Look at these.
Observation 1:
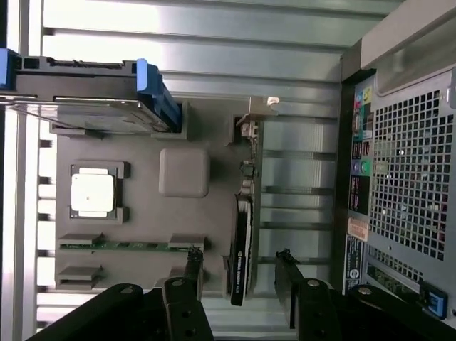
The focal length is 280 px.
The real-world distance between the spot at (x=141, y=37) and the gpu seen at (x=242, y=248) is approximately 246 millimeters.
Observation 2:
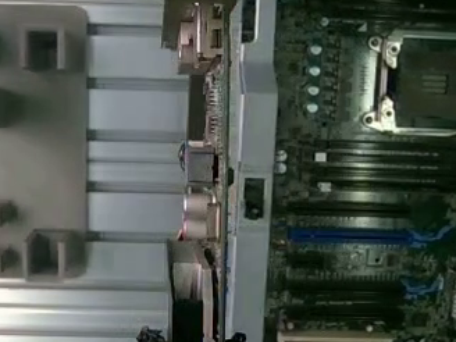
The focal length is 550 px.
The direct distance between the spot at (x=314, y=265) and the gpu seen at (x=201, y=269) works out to 302 millimeters.
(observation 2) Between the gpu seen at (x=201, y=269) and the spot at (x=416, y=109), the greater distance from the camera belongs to the spot at (x=416, y=109).
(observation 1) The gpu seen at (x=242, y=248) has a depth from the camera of 229 millimeters.
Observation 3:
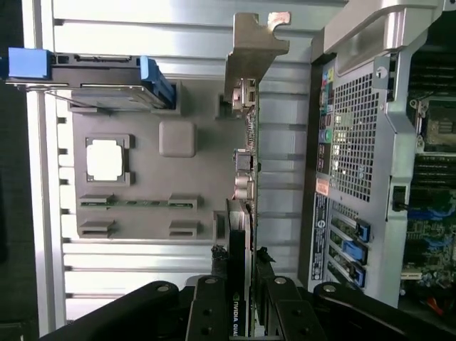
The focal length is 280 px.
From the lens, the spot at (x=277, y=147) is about 373 millimeters away.
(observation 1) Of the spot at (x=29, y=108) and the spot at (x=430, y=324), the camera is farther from the spot at (x=29, y=108).
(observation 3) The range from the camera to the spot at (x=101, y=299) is 388 millimeters.
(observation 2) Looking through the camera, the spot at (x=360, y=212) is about 426 millimeters away.
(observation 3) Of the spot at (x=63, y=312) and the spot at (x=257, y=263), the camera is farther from the spot at (x=63, y=312).
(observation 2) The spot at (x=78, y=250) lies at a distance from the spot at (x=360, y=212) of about 219 millimeters.
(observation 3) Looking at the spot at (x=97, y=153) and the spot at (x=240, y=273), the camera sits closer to the spot at (x=240, y=273).
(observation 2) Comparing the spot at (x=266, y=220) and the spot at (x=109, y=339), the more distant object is the spot at (x=109, y=339).
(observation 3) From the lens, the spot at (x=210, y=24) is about 351 millimeters away.
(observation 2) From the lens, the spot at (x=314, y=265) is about 428 millimeters away.
